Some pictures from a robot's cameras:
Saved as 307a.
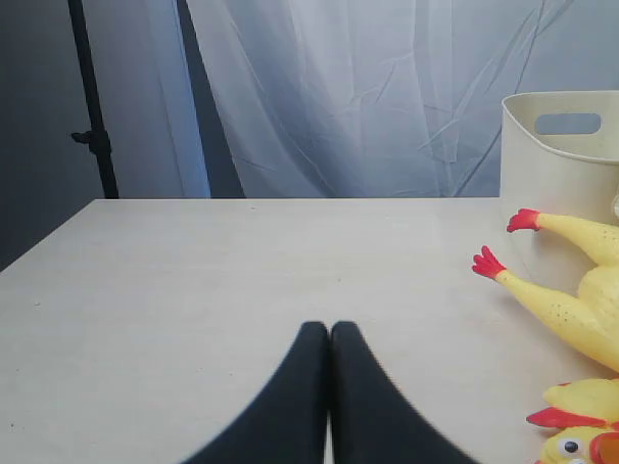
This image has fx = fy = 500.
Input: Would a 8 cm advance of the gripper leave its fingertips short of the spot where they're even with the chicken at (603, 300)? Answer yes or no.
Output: Yes
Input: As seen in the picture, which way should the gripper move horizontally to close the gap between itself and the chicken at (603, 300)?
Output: Right
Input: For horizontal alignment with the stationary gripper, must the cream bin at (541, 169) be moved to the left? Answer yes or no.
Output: Yes
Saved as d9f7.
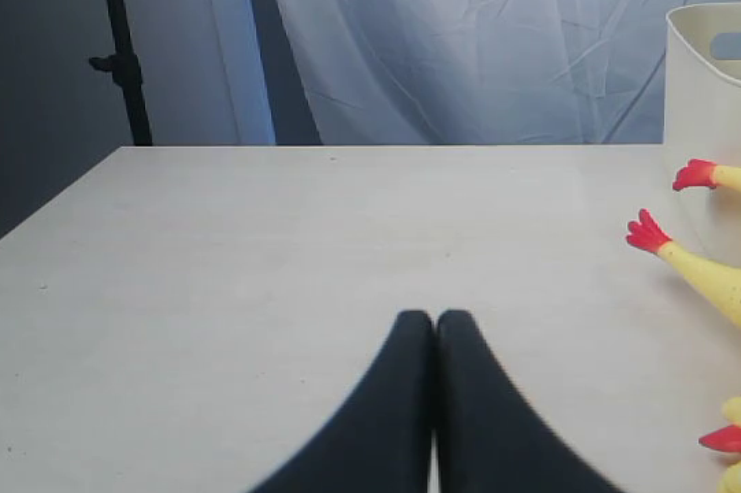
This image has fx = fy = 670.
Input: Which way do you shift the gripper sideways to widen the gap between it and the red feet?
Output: Left
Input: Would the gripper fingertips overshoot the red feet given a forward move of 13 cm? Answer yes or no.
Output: No
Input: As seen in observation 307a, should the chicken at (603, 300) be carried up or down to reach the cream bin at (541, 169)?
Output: Up
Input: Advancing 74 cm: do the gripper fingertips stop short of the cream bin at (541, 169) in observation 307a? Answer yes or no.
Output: No
